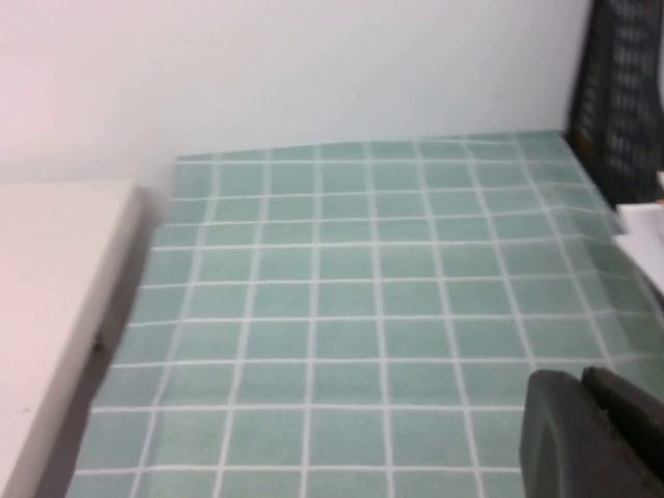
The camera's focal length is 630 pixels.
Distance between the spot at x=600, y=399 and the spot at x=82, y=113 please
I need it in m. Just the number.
0.586
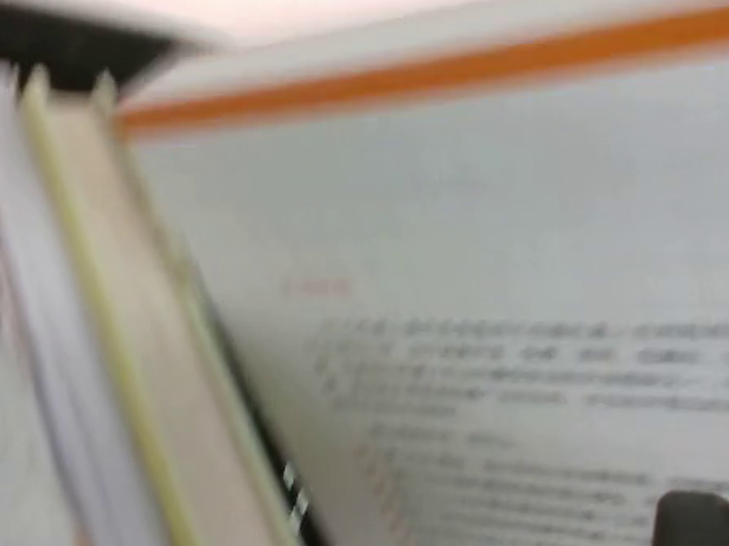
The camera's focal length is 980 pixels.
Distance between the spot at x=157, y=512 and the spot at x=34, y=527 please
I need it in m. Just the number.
0.033
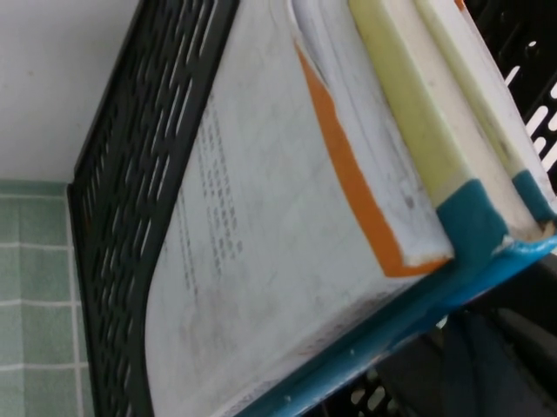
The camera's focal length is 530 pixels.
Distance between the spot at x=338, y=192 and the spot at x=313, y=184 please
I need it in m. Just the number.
0.012
